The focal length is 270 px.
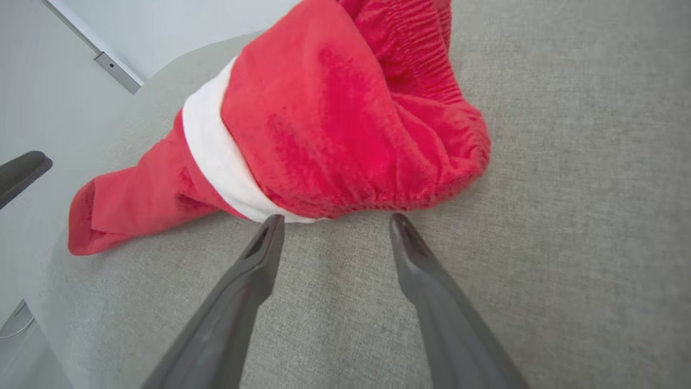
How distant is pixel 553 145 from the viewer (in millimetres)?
115

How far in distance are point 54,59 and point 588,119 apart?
1.243 metres

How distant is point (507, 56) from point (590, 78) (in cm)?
4.5

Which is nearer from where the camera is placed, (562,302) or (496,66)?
(562,302)

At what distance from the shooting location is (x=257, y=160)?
0.354ft

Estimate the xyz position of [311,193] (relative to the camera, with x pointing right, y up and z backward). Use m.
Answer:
(-0.012, 0.000, -0.102)

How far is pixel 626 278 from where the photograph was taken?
0.274 feet

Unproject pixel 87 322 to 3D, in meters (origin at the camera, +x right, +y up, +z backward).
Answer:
(-0.195, -0.098, -0.192)

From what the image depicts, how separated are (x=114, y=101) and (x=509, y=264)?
123.4 cm

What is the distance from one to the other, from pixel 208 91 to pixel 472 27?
0.179 m

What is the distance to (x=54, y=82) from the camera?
2.509 ft

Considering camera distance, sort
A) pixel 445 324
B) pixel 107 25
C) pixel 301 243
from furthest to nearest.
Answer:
1. pixel 107 25
2. pixel 301 243
3. pixel 445 324

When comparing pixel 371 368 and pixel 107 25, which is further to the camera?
pixel 107 25

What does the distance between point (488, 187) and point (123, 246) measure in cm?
26.1

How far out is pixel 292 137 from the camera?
9.9cm

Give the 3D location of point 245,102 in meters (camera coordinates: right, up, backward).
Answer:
(-0.040, 0.037, -0.108)

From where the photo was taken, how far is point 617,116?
11.0cm

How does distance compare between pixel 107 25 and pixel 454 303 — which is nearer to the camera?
pixel 454 303

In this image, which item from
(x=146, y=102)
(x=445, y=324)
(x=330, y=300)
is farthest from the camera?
(x=146, y=102)

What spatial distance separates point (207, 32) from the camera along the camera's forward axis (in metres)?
0.656

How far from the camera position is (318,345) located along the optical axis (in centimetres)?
11.3

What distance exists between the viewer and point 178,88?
33.9 cm

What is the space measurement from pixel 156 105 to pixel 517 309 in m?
0.421
